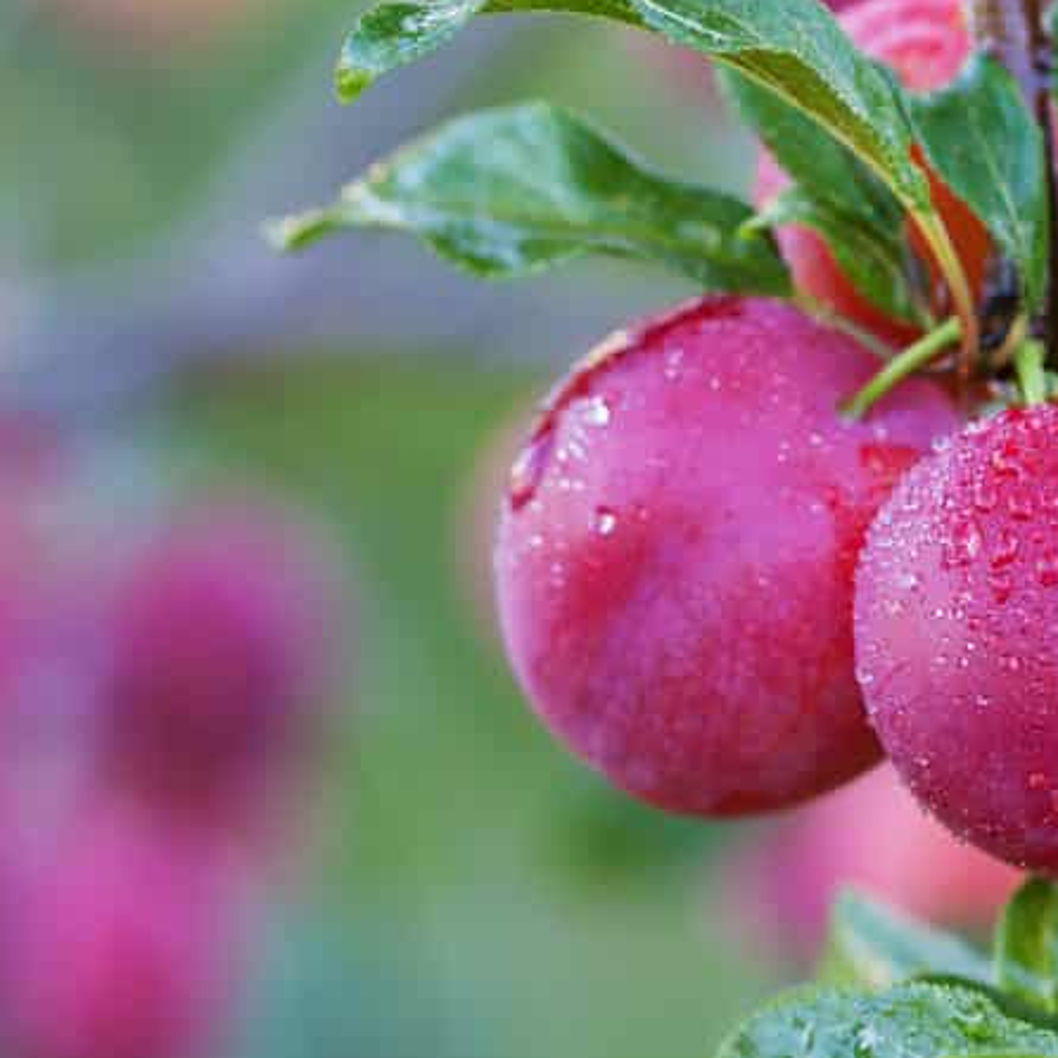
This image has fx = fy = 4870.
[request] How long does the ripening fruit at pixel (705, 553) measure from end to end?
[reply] That's around 4.1 cm.
